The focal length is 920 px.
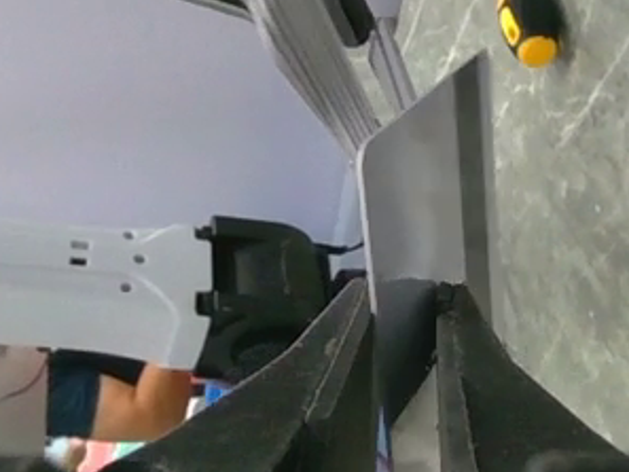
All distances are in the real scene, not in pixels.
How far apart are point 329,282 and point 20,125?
363 mm

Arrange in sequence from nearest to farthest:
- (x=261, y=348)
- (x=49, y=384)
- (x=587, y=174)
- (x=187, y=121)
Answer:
(x=587, y=174) → (x=261, y=348) → (x=187, y=121) → (x=49, y=384)

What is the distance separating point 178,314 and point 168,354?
27 millimetres

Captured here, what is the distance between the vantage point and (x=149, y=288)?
486mm

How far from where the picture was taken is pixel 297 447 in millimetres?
82

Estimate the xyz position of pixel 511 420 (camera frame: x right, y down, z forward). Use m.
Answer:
(0.019, 0.017, 0.086)

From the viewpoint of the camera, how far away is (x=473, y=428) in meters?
0.085

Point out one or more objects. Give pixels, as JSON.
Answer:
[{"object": "single card", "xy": [428, 176]}]

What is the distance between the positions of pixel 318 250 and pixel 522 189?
0.444ft

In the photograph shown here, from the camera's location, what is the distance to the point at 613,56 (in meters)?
0.363

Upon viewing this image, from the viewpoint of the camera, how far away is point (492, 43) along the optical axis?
1.637 ft

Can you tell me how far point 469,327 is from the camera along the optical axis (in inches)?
4.62

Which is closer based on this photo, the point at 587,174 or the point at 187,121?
the point at 587,174

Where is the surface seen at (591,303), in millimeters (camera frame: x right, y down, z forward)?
(117, 29, 378)

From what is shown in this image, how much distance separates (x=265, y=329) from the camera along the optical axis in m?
0.494

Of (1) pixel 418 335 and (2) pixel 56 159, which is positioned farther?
(2) pixel 56 159

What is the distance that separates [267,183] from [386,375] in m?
0.734

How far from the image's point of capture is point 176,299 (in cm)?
48.6
